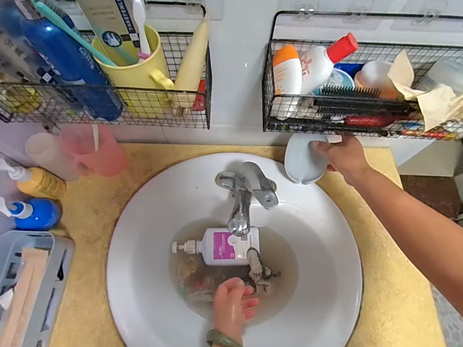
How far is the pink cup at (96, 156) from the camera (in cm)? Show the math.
Edges: (64, 150), (123, 150)
Real span ≈ 12.4 cm
Apparent span = 123 - 64 = 59 px
Focal length ≈ 240 px
Depth = focal length × real span / apparent span = 240 × 12.4 / 59 = 50.4 cm
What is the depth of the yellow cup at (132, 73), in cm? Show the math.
Edges: (145, 25), (166, 112)
Real span ≈ 11.6 cm
Apparent span = √((166 - 145)² + (112 - 25)²) = 89 px
Depth = focal length × real span / apparent span = 240 × 11.6 / 89 = 31.3 cm
